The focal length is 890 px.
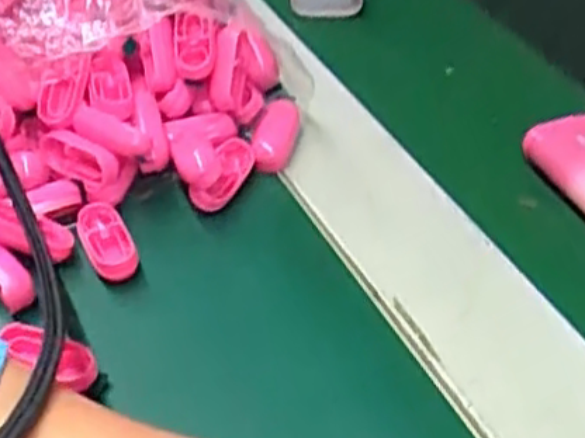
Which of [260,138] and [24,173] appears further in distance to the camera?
[260,138]

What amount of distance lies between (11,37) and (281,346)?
0.149 metres

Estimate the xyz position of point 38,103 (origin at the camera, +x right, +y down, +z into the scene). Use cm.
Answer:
(-9.4, -4.3, 32.7)

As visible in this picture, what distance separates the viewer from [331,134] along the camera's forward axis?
359 millimetres

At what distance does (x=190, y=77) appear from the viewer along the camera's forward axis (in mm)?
347

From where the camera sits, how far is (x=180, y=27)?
34.1 cm

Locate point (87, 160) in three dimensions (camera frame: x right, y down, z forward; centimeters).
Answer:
(-7.5, -2.1, 32.3)

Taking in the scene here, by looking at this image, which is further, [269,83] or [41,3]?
[269,83]

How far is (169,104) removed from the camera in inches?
13.75

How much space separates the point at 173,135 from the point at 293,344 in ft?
0.301

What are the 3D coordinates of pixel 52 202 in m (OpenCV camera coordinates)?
(-0.087, -0.006, 0.319)

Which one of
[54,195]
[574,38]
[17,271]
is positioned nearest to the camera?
[17,271]

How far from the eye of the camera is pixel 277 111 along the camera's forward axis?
1.173 ft

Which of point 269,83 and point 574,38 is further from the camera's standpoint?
point 574,38

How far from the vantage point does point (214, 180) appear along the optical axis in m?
0.320

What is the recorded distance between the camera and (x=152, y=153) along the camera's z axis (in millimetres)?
327

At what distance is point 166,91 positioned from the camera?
1.145 feet

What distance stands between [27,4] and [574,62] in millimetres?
410

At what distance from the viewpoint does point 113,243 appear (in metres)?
0.314

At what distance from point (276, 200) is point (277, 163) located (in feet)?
0.070

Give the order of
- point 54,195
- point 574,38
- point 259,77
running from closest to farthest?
point 54,195
point 259,77
point 574,38

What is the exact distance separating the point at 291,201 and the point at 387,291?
0.052m

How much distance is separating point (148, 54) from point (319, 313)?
0.126 metres
